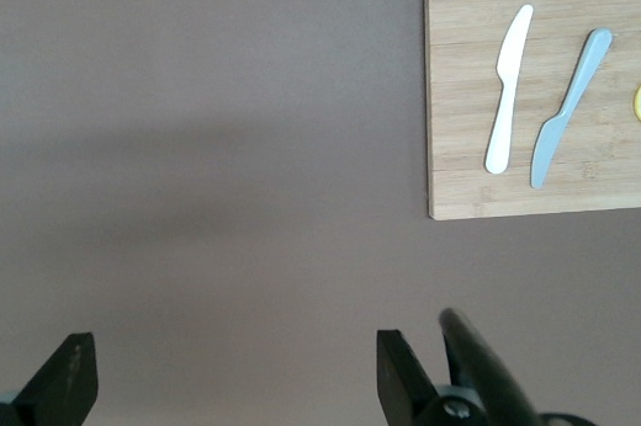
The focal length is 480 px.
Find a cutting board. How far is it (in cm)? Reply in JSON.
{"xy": [604, 165], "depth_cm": 51.0}
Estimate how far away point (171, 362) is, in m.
0.562
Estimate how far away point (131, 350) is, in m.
0.560
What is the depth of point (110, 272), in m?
0.546
